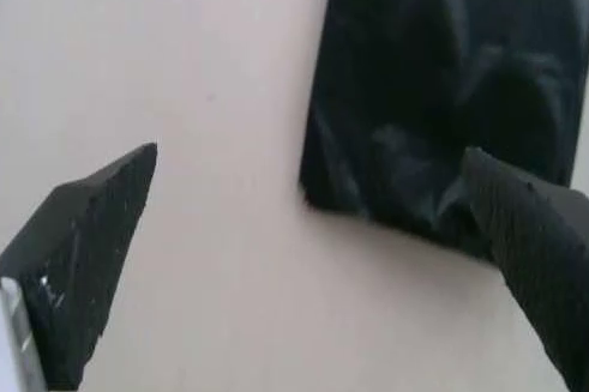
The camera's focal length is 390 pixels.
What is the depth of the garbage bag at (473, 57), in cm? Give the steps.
Physical size ~ 30.7 cm
Opposite edges: (323, 34), (586, 75)
Apparent size = sqrt((586 - 323)**2 + (75 - 34)**2) = 266 px
Depth = focal length * physical size / apparent size = 390 * 30.7 / 266 = 45.0 cm
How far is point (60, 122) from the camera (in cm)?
48.6
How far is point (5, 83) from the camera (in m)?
0.477
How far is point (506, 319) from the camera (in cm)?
55.2
